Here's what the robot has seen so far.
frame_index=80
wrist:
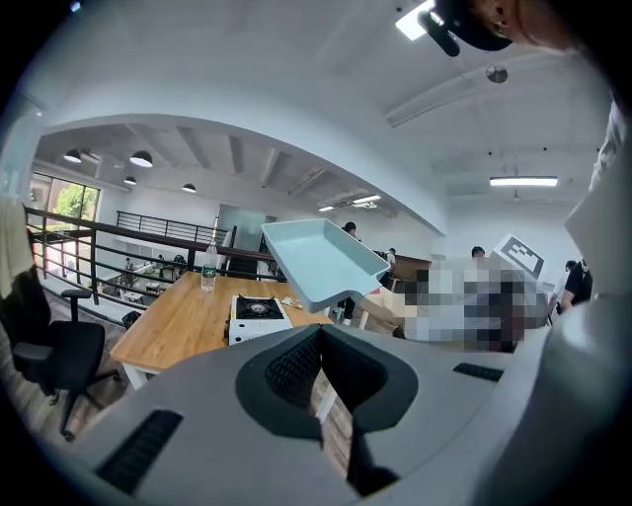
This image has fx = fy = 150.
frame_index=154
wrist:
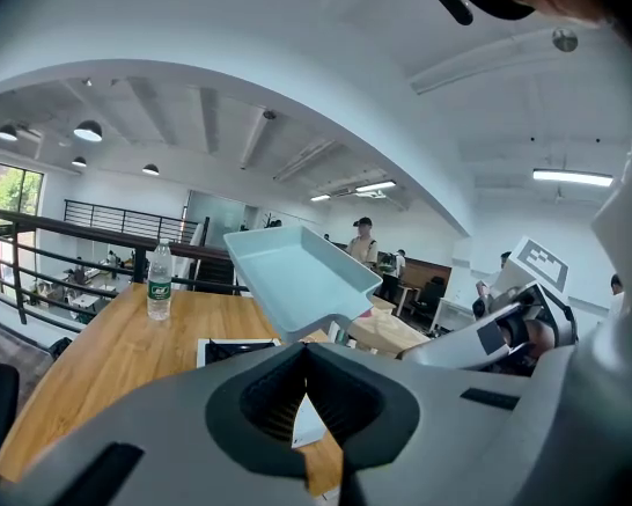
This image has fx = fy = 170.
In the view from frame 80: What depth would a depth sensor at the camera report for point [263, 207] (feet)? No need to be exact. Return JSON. {"value_ft": 20}
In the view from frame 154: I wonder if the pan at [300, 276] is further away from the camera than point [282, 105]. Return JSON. {"value": false}
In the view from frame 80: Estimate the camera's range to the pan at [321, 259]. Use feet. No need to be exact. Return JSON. {"value_ft": 1}
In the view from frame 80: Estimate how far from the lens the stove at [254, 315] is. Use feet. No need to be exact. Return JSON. {"value_ft": 2}
